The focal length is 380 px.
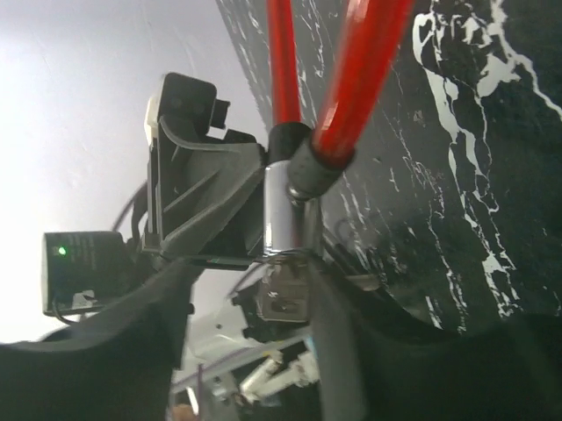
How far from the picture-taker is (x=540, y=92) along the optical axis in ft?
0.366

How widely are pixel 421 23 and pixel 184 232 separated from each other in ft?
0.465

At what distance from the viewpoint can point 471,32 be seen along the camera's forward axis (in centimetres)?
12.6

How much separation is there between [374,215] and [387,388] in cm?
24.8

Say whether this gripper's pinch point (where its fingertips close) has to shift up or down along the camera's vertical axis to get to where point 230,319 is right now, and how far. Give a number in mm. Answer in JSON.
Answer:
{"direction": "down", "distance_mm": 124}

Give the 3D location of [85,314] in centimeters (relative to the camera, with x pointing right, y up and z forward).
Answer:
(-14.3, -7.6, 26.8)

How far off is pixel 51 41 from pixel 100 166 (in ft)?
0.770

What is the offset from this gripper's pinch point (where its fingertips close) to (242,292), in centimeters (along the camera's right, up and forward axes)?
(-4.1, -9.1, 36.7)

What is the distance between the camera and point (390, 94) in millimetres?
195

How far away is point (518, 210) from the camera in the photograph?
0.141m

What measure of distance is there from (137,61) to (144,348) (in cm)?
72.4

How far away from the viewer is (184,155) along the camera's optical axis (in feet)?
0.755

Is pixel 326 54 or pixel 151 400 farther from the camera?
pixel 326 54

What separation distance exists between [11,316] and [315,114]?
2.660 ft

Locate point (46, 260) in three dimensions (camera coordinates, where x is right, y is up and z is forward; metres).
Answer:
(-0.157, -0.033, 0.243)

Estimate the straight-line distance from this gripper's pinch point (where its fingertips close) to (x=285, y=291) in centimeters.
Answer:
1.7

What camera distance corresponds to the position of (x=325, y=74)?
27.5cm

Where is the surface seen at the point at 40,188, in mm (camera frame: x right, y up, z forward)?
(-473, 44, 716)

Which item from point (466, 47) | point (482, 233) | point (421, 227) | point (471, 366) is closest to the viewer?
point (471, 366)

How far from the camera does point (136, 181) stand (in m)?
0.750

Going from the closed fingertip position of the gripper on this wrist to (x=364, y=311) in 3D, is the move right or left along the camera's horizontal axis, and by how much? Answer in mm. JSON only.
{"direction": "right", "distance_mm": 31}

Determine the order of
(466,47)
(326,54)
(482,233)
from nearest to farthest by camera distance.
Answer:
(466,47), (482,233), (326,54)

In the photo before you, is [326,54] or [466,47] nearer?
[466,47]

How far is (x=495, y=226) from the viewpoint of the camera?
157 millimetres

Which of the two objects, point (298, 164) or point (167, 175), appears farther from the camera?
point (167, 175)

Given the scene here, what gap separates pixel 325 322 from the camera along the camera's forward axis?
0.365ft
